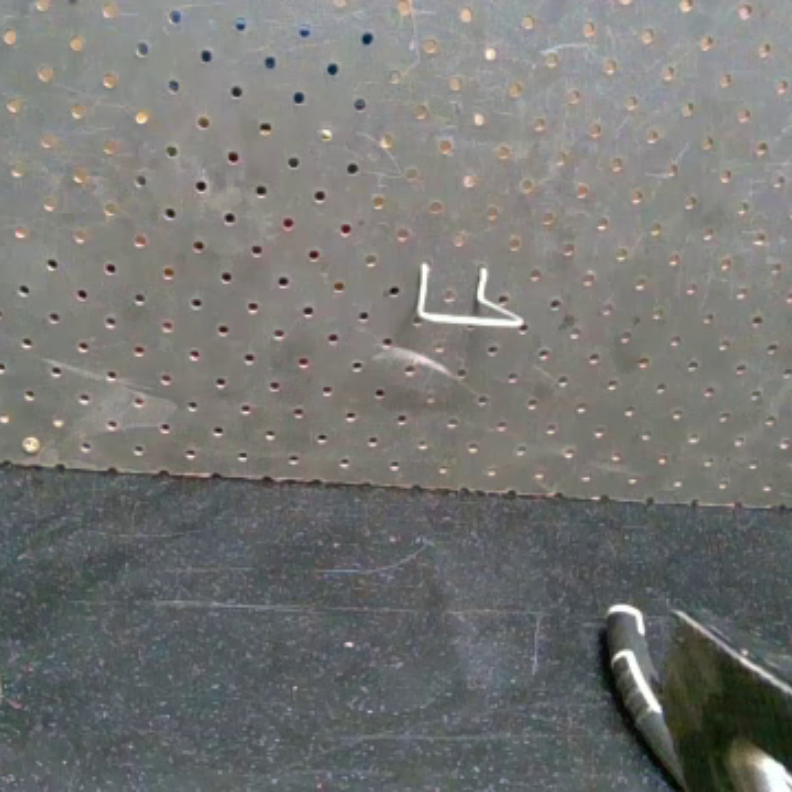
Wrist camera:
the hook at (513, 320) sideways distance from gripper ... right by 3.3 in
forward end effector travel left to the hook at (513, 320) ... 9.9 in
the pegboard at (34, 232) ahead of fingertips along the approach axis ... 9.4 in
lateral correction for the pegboard at (34, 232) ... left
